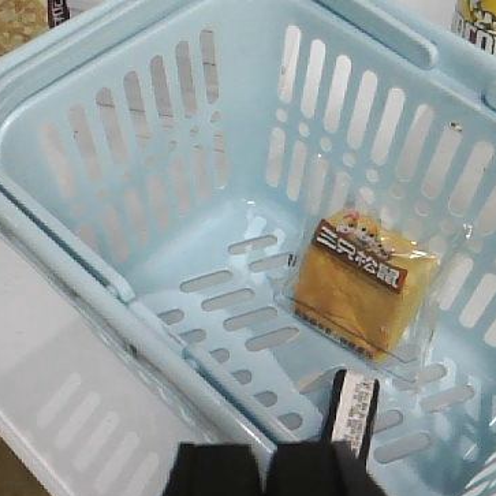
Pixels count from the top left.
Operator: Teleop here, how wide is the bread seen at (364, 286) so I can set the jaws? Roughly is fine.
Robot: 8 cm.
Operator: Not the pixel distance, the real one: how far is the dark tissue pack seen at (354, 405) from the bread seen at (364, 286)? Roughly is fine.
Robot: 8 cm.
